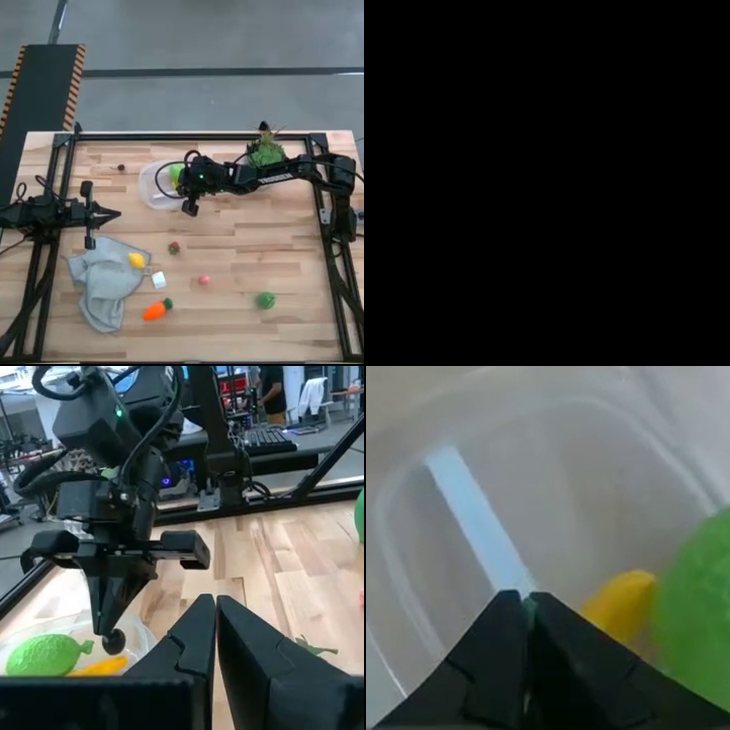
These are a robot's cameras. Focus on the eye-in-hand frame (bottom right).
What's the depth of the spot at (486, 584) in this frame?
Answer:
0.172 meters
What's the depth of the spot at (479, 536) in this frame?
Answer:
0.178 meters
What's the depth of the spot at (682, 419) in this frame?
Answer:
0.213 meters
What's the depth of the spot at (674, 628) in this frame?
Answer:
0.150 meters
What's the depth of the spot at (712, 652) in this frame?
Answer:
0.142 meters
What's the depth of the spot at (404, 380) in this frame?
Answer:
0.205 meters
